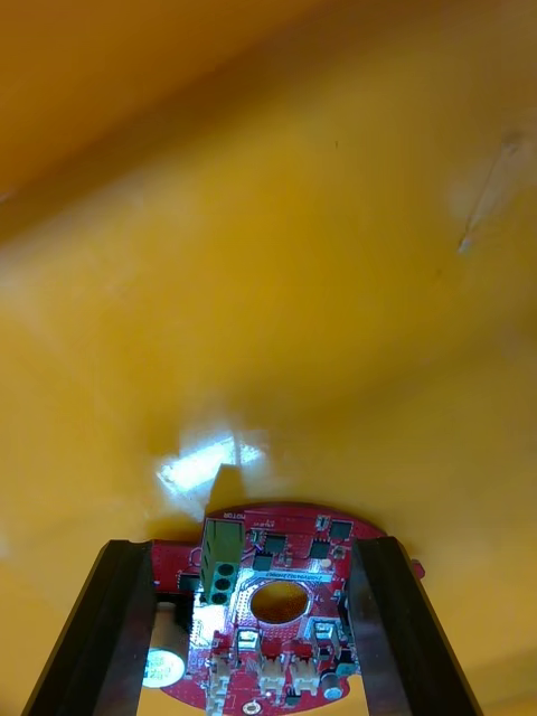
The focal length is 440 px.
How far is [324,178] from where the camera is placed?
83 millimetres

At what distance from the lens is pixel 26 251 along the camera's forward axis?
0.087m

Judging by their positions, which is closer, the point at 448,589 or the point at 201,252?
the point at 201,252

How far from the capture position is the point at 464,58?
2.94 inches

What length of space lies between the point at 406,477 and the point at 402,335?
1.79 inches

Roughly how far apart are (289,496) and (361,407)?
3.5 cm

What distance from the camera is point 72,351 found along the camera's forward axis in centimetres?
9.8

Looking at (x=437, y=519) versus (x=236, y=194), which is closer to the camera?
(x=236, y=194)

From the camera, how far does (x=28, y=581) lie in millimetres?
137

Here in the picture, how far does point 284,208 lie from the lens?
0.280ft

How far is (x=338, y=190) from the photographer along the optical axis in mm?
84

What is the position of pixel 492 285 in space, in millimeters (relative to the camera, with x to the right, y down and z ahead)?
(51, -13, 95)

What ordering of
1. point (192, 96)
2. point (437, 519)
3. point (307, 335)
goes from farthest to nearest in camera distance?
point (437, 519) > point (307, 335) > point (192, 96)

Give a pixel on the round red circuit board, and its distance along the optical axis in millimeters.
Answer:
[280,604], 137 millimeters

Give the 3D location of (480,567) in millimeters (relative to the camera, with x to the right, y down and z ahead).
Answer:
(74, 73, 144)

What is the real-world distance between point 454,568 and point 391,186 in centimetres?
12.6

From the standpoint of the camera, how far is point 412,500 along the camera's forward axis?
0.126 meters

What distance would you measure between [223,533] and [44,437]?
5.3cm
